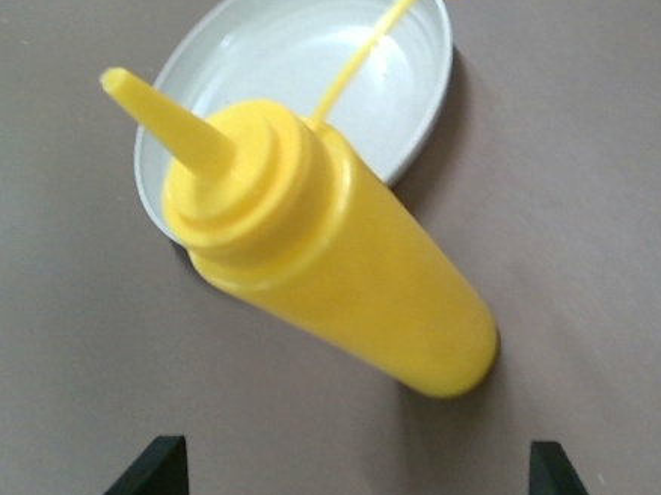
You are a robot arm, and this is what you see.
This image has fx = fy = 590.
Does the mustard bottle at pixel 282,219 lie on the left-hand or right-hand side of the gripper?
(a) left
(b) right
(a)
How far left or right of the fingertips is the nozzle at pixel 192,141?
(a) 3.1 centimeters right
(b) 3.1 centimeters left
(b)
